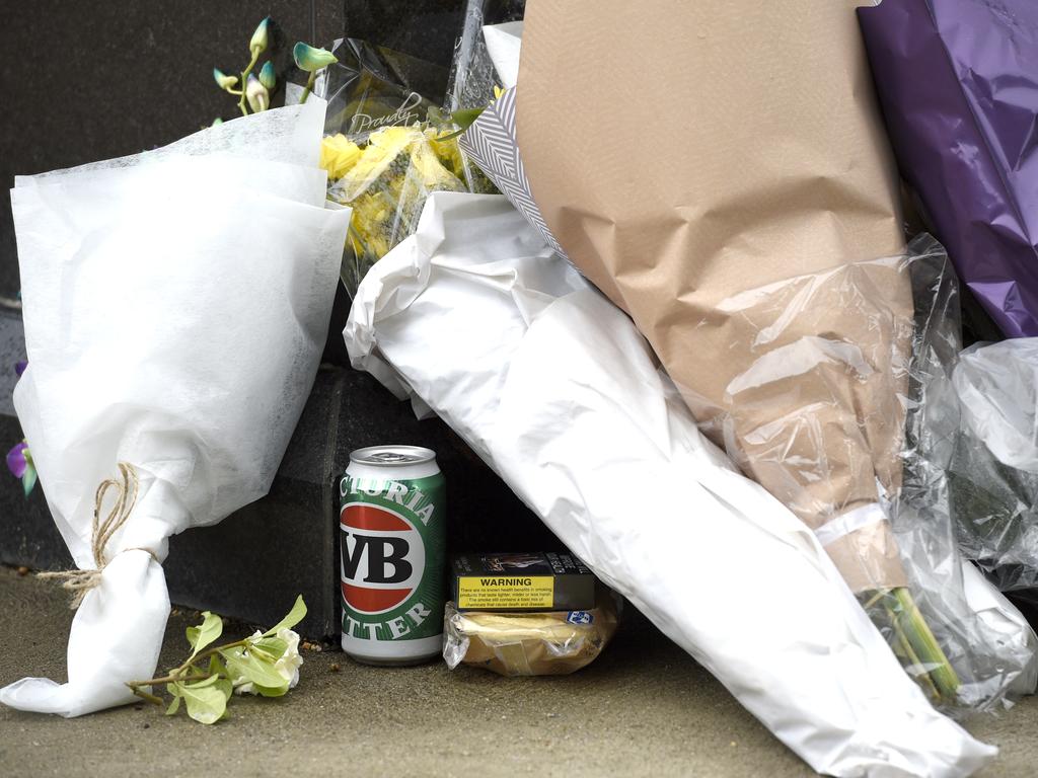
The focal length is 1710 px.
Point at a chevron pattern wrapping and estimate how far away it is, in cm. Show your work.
Position in the image: (506, 160)
Edge pixels: (483, 112), (564, 257)
Size in the image = √((564 - 483)² + (257 - 112)²) = 166 px
Physical size ≈ 10.0 cm
Depth = focal length × physical size / size in the image = 1710 × 10.0 / 166 = 103.0 cm
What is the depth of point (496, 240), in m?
1.095
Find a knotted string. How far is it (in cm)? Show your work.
Position in the image: (101, 533)
Edge pixels: (69, 606), (133, 466)
Size in the image = √((133 - 69)² + (606 - 466)²) = 154 px
Physical size ≈ 8.9 cm
Depth = focal length × physical size / size in the image = 1710 × 8.9 / 154 = 98.8 cm
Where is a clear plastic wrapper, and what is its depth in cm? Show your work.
Position in the image: (384, 148)
Edge pixels: (353, 292), (380, 47)
Size in the image = √((380 - 353)² + (292 - 47)²) = 246 px
Physical size ≈ 16.0 cm
Depth = focal length × physical size / size in the image = 1710 × 16.0 / 246 = 111.2 cm
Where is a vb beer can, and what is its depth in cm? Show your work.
Position in the image: (393, 554)
Edge pixels: (393, 446), (393, 664)
Size in the image = 664 - 446 = 218 px
Physical size ≈ 13.3 cm
Depth = focal length × physical size / size in the image = 1710 × 13.3 / 218 = 104.3 cm
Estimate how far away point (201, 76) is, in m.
1.219
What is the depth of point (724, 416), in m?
0.981
